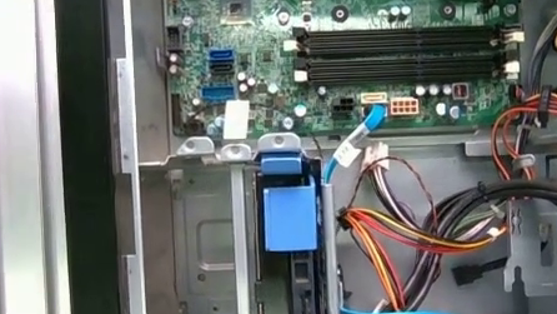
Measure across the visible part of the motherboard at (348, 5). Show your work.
Actual span ≈ 24.5 cm
Endpoints: (165, 5), (517, 5)
Span in the image = 517 - 165 = 352 px
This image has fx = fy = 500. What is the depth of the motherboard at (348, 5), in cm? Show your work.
Distance = focal length × actual span / span in the image = 500 × 24.5 / 352 = 34.8 cm
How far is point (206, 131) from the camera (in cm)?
34.0
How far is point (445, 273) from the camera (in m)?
0.363
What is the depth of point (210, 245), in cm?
36.0
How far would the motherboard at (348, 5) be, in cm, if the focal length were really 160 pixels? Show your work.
Distance = focal length × actual span / span in the image = 160 × 24.5 / 352 = 11.1 cm
